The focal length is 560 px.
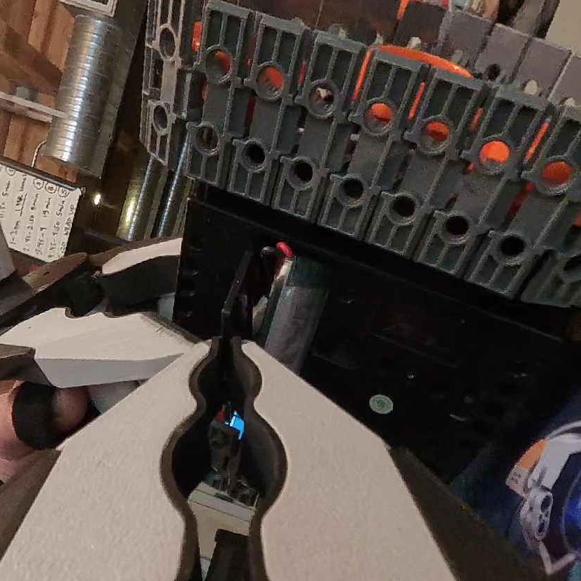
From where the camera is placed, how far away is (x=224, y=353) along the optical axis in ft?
0.43

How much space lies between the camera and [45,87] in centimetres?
387.4

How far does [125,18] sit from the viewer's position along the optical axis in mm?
3585

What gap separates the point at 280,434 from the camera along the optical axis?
95 mm

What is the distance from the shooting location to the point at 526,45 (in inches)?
7.39
